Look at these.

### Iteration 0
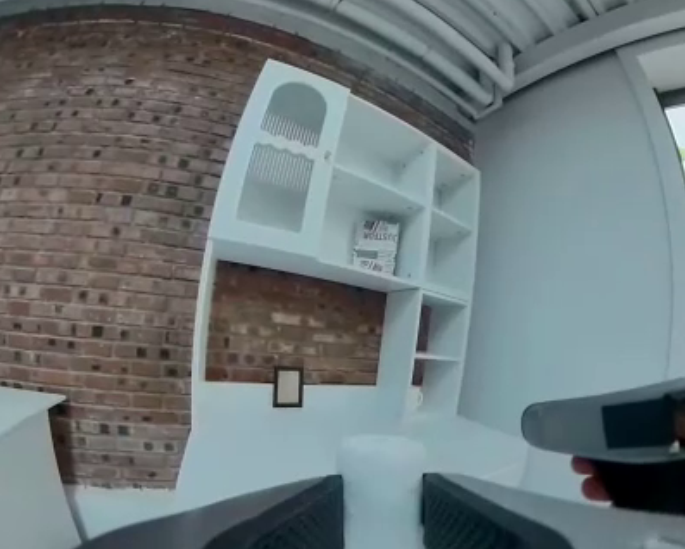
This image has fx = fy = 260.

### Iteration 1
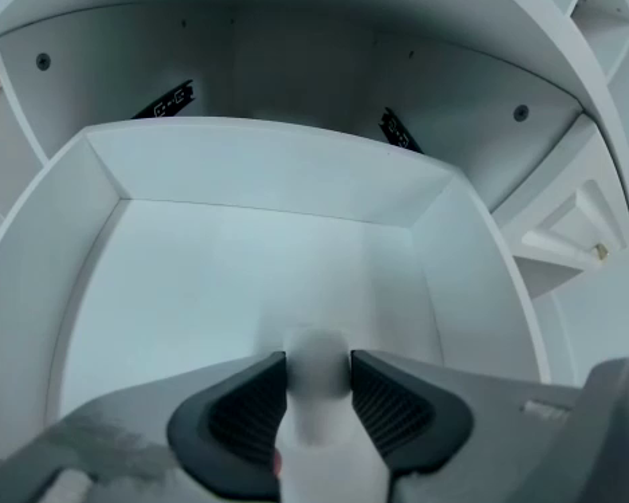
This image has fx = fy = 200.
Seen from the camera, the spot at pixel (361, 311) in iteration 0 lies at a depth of 115 centimetres.
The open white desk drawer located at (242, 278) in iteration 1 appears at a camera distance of 15 centimetres.
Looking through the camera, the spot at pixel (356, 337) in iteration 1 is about 14 centimetres away.
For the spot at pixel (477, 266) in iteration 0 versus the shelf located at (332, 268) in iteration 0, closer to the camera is the shelf located at (332, 268) in iteration 0.
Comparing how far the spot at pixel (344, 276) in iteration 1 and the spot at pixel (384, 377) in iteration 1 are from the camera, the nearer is the spot at pixel (384, 377) in iteration 1.
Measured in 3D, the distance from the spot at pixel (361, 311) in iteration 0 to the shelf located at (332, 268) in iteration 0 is 37 centimetres.
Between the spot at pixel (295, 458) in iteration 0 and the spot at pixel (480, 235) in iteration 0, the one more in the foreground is the spot at pixel (295, 458) in iteration 0.
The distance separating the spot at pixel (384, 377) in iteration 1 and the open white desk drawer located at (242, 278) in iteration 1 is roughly 11 centimetres.
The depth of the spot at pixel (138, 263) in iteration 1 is 13 centimetres.
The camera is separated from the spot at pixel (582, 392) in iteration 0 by 73 centimetres.
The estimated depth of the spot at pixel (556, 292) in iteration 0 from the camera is 97 centimetres.
